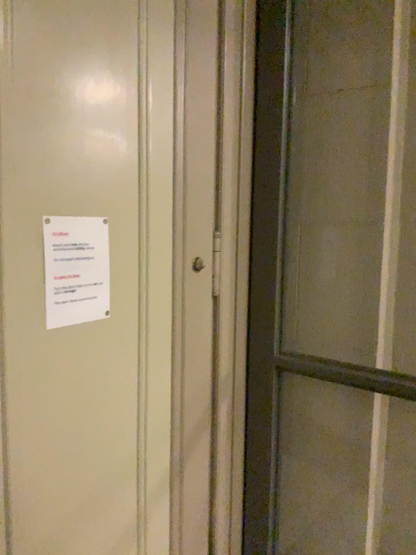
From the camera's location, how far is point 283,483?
2.06 meters

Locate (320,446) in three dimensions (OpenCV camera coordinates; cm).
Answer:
(48, 75, 196)

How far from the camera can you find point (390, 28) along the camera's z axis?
5.66ft

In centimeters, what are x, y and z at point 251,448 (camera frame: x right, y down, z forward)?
(19, 74, 193)

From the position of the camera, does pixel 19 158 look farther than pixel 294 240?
No

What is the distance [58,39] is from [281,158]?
887 mm

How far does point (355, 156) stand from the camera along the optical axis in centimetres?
180

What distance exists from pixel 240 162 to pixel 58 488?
4.15 feet

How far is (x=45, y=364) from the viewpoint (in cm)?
120

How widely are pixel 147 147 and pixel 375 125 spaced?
919 millimetres

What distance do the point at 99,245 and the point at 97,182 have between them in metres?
0.18

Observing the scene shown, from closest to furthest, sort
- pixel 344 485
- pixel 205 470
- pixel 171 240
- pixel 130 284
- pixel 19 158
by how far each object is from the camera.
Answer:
pixel 19 158 < pixel 130 284 < pixel 171 240 < pixel 205 470 < pixel 344 485

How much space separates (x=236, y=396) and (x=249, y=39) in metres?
1.40

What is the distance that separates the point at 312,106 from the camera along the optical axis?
73.5 inches

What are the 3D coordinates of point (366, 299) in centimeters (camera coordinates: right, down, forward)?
(64, 11, 184)

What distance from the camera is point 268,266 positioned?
182 centimetres

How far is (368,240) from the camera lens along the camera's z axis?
1811 mm

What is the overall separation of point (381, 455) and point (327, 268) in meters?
0.83

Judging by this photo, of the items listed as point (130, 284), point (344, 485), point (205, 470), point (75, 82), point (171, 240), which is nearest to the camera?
point (75, 82)

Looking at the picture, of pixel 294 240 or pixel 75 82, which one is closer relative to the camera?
pixel 75 82

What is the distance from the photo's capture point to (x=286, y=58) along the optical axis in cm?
170

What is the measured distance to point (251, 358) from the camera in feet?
6.18

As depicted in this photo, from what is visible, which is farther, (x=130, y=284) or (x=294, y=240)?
(x=294, y=240)
